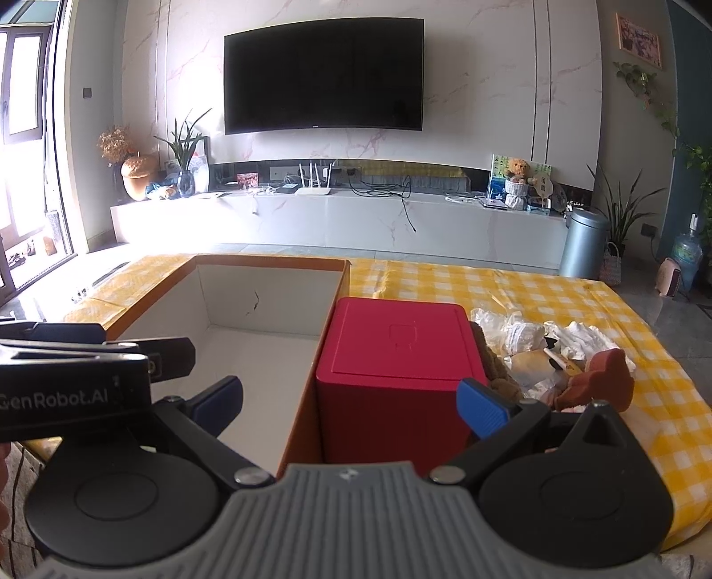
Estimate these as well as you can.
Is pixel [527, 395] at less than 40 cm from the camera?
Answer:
Yes.
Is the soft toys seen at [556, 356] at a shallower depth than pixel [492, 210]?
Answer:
Yes.
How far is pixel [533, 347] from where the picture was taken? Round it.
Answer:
About 34 cm from the camera.
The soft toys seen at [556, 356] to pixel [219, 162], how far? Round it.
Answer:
That's roughly 223 cm.
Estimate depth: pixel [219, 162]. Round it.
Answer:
Roughly 197 cm.
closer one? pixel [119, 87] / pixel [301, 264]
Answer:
Pixel [301, 264] is closest.
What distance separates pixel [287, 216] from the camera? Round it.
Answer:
182 cm from the camera.
